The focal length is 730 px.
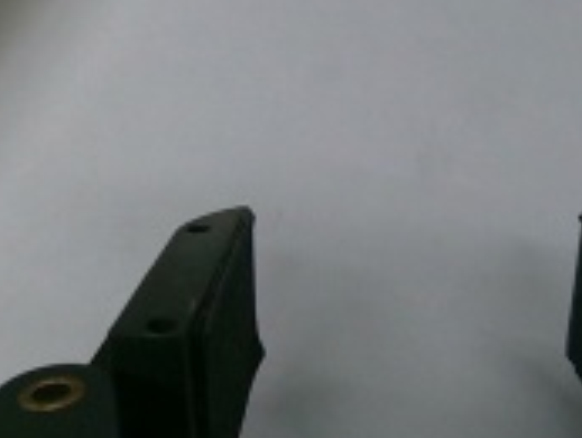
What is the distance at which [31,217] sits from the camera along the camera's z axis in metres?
0.137

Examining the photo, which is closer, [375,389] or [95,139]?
[375,389]

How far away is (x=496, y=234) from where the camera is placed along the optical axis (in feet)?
0.412

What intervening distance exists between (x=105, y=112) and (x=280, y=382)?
68 mm

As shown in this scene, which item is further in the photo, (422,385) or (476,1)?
(476,1)

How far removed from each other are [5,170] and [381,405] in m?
0.085

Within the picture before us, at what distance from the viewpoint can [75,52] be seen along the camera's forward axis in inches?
6.31

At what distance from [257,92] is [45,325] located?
0.197ft

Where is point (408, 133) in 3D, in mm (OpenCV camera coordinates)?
(23, -16, 140)

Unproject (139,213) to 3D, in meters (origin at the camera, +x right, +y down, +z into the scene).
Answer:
(-0.027, -0.001, 0.135)

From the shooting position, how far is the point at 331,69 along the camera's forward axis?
0.151m

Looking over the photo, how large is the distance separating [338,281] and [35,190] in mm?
60

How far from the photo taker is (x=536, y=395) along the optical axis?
10.9 cm

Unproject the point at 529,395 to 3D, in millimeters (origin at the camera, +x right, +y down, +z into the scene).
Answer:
(37, 27, 109)

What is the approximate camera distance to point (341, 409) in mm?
111

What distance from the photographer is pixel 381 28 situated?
0.156 m

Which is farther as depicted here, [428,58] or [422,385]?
[428,58]

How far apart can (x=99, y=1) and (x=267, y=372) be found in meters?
0.098

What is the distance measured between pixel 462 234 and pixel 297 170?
0.108ft

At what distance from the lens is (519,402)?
0.357 ft

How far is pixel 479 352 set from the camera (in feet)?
0.374
